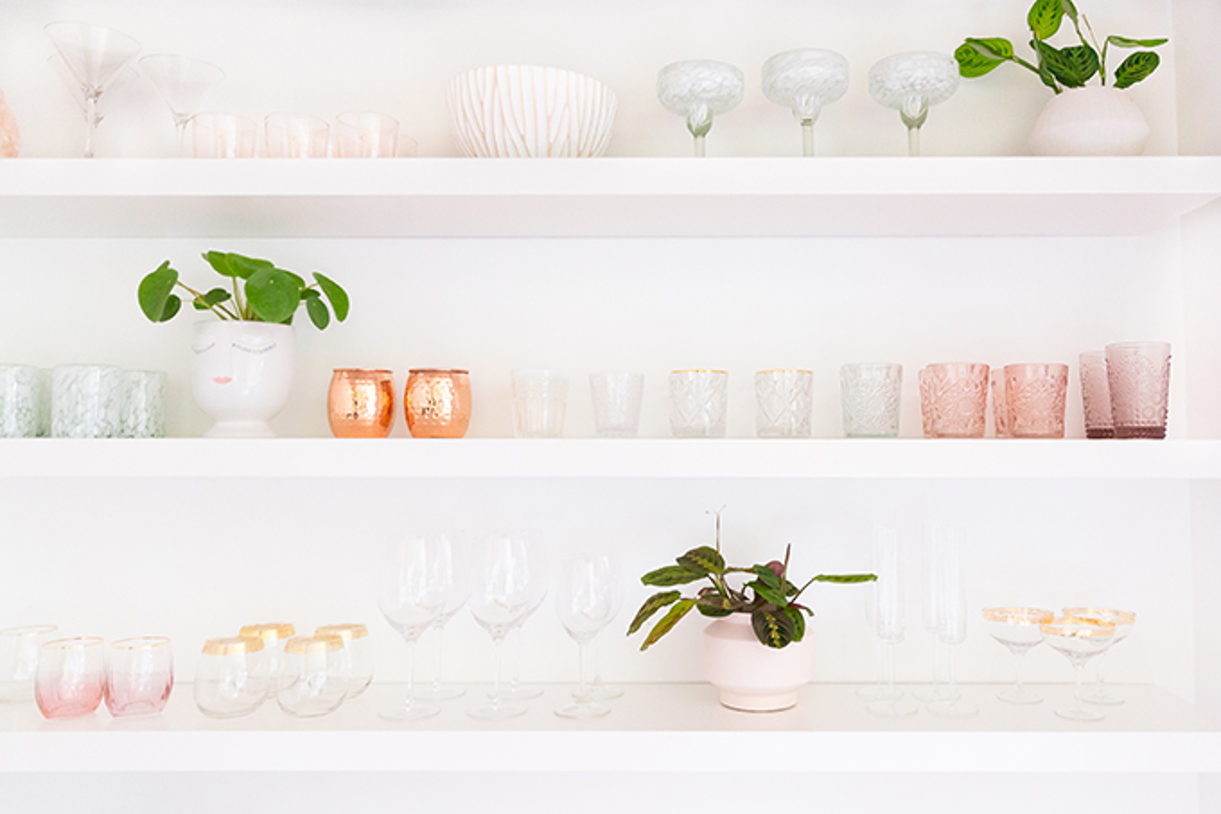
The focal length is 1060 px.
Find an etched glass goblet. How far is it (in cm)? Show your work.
Position in the image: (805, 85)
Endpoints: (803, 153), (807, 49)
Apparent size = sqrt((807 - 803)**2 + (153 - 49)**2) = 104 px
Real size ~ 13.7 cm
Depth = focal length * real size / apparent size = 1060 * 13.7 / 104 = 139.6 cm
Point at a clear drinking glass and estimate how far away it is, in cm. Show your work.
Position in the image: (586, 619)
Endpoints: (580, 717), (591, 554)
Apparent size = sqrt((591 - 580)**2 + (717 - 554)**2) = 163 px
Real size ~ 20.5 cm
Depth = focal length * real size / apparent size = 1060 * 20.5 / 163 = 133.3 cm
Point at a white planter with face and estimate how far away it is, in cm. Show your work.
Position in the image: (241, 376)
Endpoints: (239, 437), (243, 322)
Apparent size = sqrt((243 - 239)**2 + (437 - 322)**2) = 115 px
Real size ~ 14.8 cm
Depth = focal length * real size / apparent size = 1060 * 14.8 / 115 = 136.4 cm
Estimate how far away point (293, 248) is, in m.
1.520
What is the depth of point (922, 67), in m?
1.385
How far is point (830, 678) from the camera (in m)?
1.482
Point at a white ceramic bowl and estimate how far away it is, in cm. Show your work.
Position in the image: (530, 112)
Endpoints: (449, 108), (613, 117)
Apparent size = sqrt((613 - 449)**2 + (117 - 108)**2) = 164 px
Real size ~ 21.0 cm
Depth = focal length * real size / apparent size = 1060 * 21.0 / 164 = 135.7 cm
